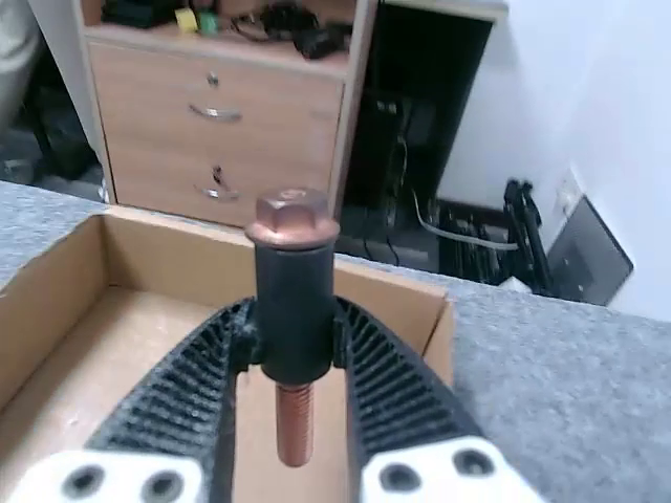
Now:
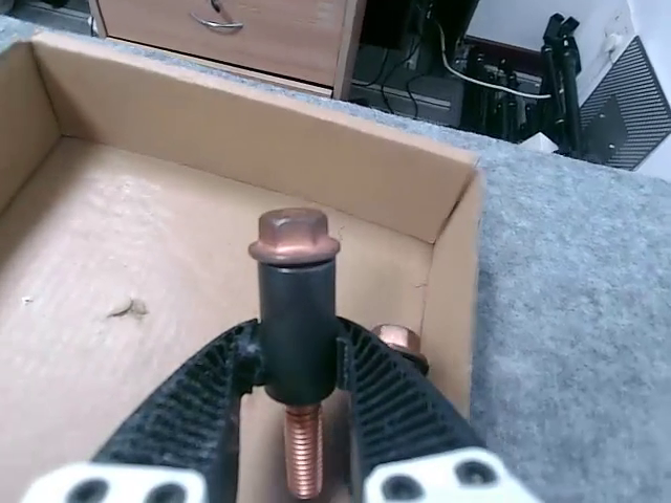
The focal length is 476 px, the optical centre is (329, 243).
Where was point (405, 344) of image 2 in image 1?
hidden
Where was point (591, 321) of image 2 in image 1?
[561, 429]
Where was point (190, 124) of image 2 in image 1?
[217, 272]
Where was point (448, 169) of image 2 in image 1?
[423, 300]
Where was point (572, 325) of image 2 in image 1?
[545, 434]
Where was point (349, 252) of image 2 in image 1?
hidden
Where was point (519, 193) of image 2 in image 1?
[487, 322]
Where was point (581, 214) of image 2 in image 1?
[540, 338]
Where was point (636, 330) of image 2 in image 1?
[601, 436]
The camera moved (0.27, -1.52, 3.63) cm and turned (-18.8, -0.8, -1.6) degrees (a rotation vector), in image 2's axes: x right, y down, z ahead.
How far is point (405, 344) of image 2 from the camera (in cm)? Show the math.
Same point in image 1: hidden, so can't triangulate
Depth by eye ≈ 14.3 cm
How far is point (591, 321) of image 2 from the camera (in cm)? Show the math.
Same point in image 1: (561, 429)
Lens distortion: small
Corrected for the turn = (561, 429) rotated by (18.8, 0.8, 1.6) degrees = (550, 271)
Shift in y = 271 − 321 = -50 px
Pixels from centre = 271 − 243 = 28 px
Depth = (focal length × move down − pixels from centre × move ahead) ÷ shift = (476 × (-1.52) − 28 × 3.63) ÷ (-50) = (-723.52 − 101.64) ÷ (-50) = -825.16 ÷ (-50) = 16.5 cm
